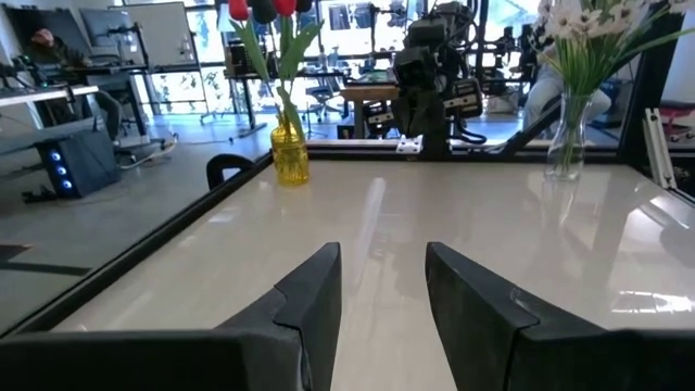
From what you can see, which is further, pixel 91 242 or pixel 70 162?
pixel 70 162

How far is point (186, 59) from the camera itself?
14.559 ft

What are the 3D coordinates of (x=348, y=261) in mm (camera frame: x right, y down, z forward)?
(-4, 74, 419)

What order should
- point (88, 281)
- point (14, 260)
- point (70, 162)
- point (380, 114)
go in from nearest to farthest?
point (88, 281)
point (380, 114)
point (14, 260)
point (70, 162)

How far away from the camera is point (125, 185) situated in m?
3.094

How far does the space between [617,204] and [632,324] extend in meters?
0.275

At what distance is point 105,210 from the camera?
2.655 m

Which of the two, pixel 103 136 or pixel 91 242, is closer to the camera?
pixel 91 242

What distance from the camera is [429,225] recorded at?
19.29 inches

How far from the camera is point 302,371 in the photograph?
61mm

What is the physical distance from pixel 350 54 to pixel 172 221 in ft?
11.748

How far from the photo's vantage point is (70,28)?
3.262 meters

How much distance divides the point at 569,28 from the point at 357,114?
64.25 inches

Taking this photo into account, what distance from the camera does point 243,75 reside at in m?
4.026

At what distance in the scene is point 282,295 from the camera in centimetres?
7.2

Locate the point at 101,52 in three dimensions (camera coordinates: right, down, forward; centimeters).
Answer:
(-247.6, -145.0, 344.9)

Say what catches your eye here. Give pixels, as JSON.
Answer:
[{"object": "clear vase", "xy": [565, 147]}]

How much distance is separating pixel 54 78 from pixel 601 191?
13.731ft
